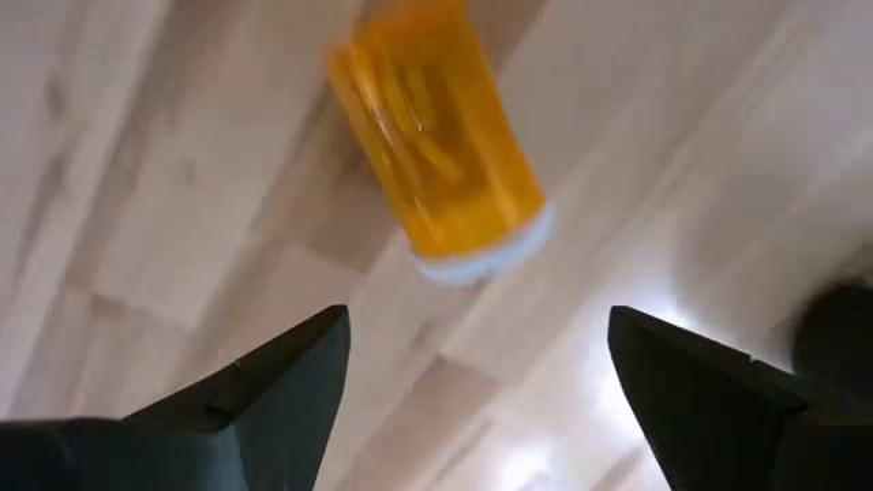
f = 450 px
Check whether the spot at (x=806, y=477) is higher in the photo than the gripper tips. No
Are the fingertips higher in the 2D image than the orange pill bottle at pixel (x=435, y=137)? No
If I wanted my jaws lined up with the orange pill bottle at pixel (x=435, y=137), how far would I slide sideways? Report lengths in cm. Left: 1.3 cm
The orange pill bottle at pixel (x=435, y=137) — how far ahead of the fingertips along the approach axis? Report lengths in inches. 1.2 in
